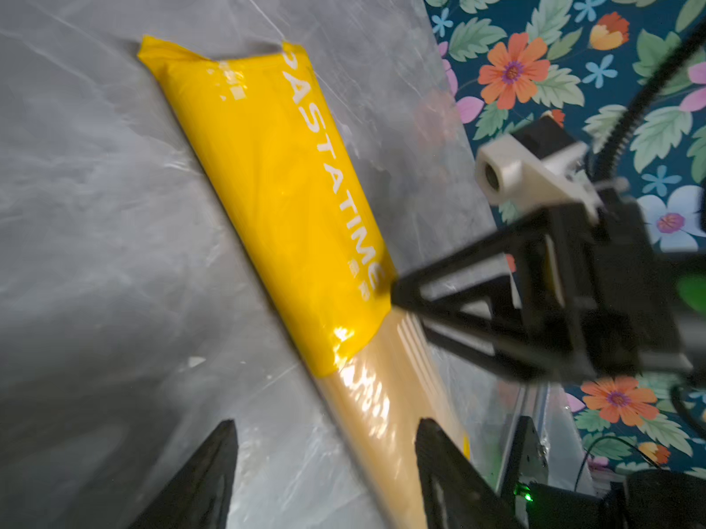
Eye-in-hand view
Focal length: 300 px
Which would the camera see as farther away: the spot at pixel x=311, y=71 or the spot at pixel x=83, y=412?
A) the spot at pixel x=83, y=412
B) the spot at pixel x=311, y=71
B
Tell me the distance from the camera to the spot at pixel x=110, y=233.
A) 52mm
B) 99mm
B
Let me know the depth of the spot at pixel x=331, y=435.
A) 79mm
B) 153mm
B
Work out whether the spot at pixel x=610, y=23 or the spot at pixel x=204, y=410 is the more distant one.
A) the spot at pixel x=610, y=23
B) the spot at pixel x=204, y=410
A
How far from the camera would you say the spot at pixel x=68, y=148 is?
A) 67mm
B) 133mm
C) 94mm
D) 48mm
C
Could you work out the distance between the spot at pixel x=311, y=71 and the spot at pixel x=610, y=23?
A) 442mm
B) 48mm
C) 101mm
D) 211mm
A
